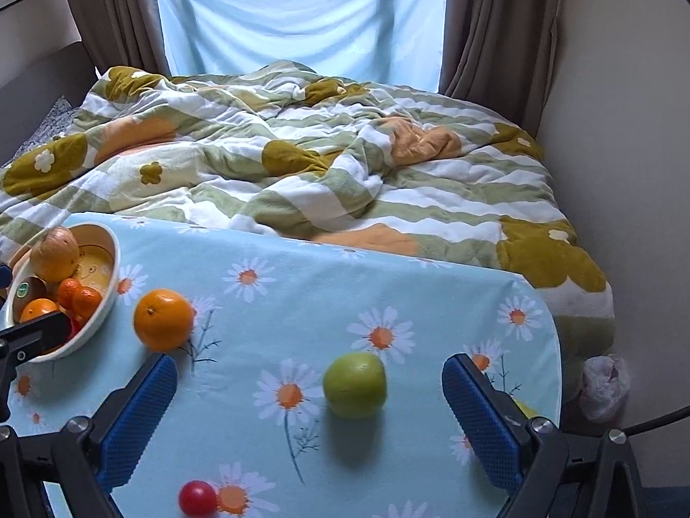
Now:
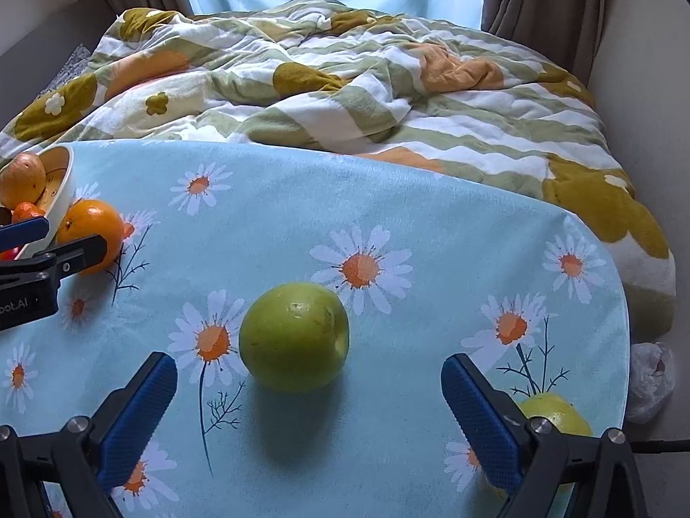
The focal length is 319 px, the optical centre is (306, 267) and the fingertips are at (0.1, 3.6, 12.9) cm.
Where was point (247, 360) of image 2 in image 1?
[325, 404]
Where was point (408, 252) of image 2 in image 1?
[410, 323]
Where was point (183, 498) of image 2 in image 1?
[283, 507]
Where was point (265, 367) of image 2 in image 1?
[349, 404]
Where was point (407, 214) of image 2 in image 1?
[406, 296]
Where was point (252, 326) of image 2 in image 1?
[338, 382]
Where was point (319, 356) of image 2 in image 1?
[378, 396]
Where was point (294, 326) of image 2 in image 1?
[366, 378]
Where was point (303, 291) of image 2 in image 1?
[364, 358]
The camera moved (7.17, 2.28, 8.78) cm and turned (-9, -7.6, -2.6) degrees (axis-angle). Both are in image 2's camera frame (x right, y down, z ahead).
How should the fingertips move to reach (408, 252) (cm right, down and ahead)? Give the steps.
In image 1: (410, 323)
Lens distortion: too large to triangulate
Depth ≈ 18.9 cm
Right of the camera ≈ 6.3 cm
Down from the camera ≈ -0.9 cm
Offset = (right, down, depth) − fingertips = (6.3, -0.9, 18.9) − (0.1, 3.6, 12.9) = (6.2, -4.5, 6.0) cm
Between the fingers? no
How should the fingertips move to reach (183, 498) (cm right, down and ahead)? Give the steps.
In image 1: (283, 507)
Lens distortion: too large to triangulate
Depth ≈ 13.4 cm
Right of the camera ≈ -6.9 cm
Down from the camera ≈ 13.0 cm
Offset = (right, down, depth) − fingertips = (-6.9, 13.0, 13.4) − (0.1, 3.6, 12.9) = (-7.0, 9.4, 0.5) cm
Between the fingers? no
